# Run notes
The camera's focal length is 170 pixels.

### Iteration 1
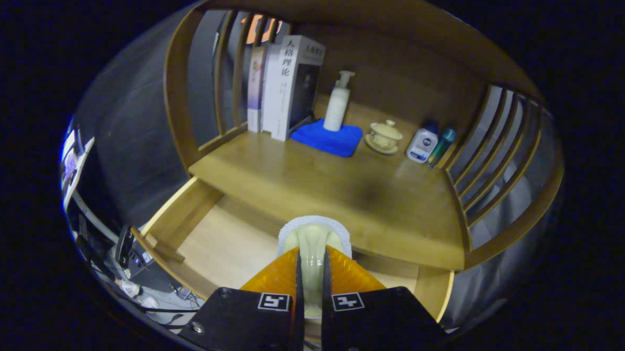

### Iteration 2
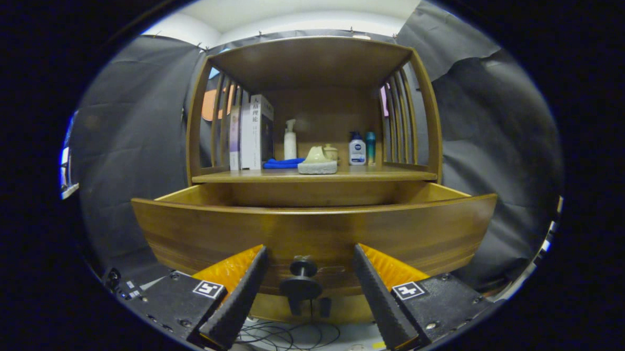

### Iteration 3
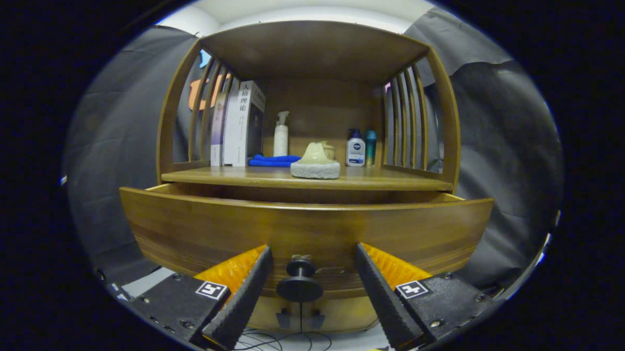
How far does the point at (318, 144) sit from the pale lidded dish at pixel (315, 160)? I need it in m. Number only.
0.043
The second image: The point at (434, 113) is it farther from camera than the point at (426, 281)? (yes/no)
yes
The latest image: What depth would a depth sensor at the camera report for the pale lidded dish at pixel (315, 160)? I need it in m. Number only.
0.237
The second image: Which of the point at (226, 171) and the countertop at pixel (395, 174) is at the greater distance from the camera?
point at (226, 171)
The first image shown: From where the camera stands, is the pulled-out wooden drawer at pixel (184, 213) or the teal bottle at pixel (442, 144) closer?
pulled-out wooden drawer
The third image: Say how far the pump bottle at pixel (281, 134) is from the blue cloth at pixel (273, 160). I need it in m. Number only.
0.135
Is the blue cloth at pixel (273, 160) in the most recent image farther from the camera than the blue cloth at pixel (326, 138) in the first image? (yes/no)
yes
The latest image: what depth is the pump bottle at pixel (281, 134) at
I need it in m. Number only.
0.508
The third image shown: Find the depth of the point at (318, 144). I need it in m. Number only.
0.266
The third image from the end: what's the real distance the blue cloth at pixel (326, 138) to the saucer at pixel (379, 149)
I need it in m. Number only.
0.130
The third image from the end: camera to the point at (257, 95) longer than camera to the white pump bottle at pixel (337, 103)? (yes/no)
no
